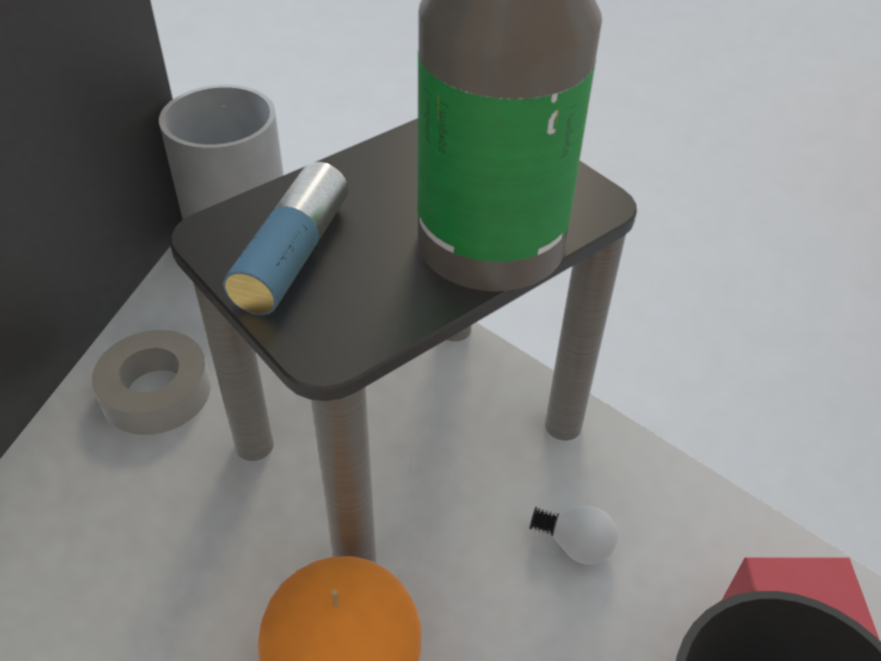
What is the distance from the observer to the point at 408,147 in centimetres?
39.8

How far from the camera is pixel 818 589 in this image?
0.364 metres

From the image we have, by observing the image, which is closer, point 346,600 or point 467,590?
point 346,600

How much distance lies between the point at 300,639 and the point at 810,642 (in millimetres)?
186

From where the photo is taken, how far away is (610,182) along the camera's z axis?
0.383m

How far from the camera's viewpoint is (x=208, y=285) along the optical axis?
1.090 ft

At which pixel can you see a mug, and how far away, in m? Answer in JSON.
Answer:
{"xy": [221, 163], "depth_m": 0.506}

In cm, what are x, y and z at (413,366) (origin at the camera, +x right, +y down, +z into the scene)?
(-1.6, 2.1, 50.5)

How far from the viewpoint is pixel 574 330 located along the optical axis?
0.411 meters

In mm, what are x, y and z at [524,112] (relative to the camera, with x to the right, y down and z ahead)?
(27, -69, 277)

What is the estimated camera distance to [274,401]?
48.5 centimetres

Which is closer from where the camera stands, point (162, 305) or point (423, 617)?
point (423, 617)

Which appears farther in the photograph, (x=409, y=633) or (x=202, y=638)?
(x=202, y=638)

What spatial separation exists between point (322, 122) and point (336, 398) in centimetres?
172.5

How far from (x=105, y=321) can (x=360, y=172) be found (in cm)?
22.3

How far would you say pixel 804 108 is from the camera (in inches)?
79.73

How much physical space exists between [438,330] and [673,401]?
3.804ft

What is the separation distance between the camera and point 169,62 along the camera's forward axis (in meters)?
2.109
